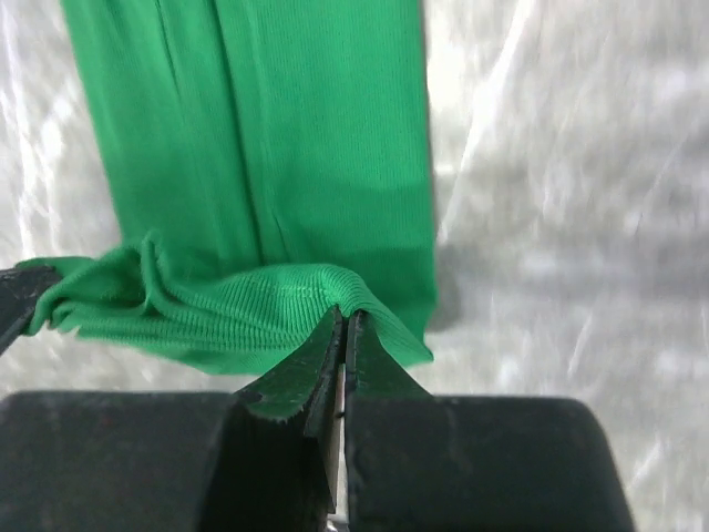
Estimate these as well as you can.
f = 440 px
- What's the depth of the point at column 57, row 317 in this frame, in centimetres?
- Approx. 19.5 centimetres.
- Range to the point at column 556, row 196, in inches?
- Approx. 7.3 inches.
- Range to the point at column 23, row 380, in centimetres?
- Approx. 36.8 centimetres.
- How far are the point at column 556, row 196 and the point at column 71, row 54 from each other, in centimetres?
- Approx. 27.9 centimetres.
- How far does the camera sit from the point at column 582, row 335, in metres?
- Approx. 0.198 metres.
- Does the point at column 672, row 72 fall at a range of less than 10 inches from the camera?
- Yes.
